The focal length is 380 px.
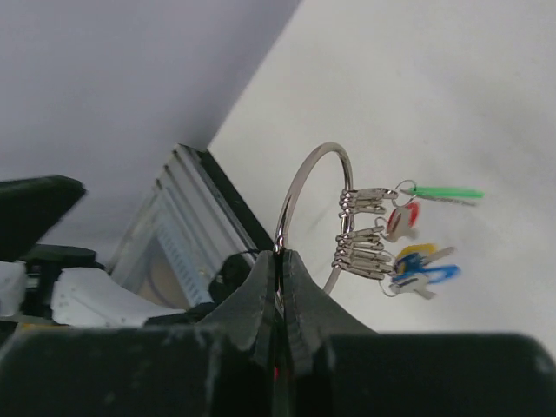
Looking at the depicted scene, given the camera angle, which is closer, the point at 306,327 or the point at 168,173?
the point at 306,327

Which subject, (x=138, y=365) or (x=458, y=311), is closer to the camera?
(x=138, y=365)

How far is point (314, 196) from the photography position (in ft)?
1.314

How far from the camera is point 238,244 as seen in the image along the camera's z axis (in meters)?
0.469

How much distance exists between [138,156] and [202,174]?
103mm

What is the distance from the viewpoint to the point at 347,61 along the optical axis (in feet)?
1.290

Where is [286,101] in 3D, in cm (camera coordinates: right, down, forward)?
(1.0, -12.7, 44.3)

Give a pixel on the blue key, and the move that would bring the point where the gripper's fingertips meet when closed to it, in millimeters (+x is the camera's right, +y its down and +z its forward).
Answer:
(426, 274), offset (125, 36, 165)

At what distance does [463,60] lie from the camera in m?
0.315

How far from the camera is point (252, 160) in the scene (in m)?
0.468

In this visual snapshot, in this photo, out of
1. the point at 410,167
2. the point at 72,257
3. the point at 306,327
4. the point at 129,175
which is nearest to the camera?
the point at 306,327

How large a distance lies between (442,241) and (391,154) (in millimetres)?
92

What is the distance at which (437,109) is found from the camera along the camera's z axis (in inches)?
12.78

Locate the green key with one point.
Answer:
(436, 192)

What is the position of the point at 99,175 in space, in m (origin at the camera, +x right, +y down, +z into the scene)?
(-0.258, -0.048, 0.544)

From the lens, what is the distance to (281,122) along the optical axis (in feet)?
1.454

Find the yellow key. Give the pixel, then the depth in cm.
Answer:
(420, 248), 32.1 cm

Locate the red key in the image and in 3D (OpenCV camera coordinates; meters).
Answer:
(403, 221), at (0.112, 0.011, 0.331)

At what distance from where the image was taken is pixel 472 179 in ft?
0.984

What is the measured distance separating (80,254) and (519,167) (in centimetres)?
49.1

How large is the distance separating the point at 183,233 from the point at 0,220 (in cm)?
37.8
